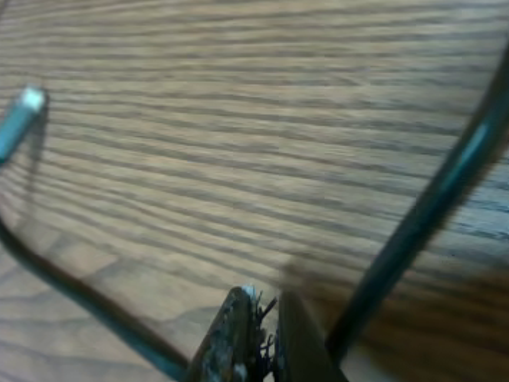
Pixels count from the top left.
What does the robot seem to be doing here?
It seems to be handling or reaching for a dark cable, though the exact goal isn't clear.
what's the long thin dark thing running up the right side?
looks like a cable or cord
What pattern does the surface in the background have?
It has a wood grain pattern of dark, roughly parallel wavy lines on brown.
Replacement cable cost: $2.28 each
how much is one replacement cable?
$2.28
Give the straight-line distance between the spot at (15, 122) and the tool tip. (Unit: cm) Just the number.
15.1
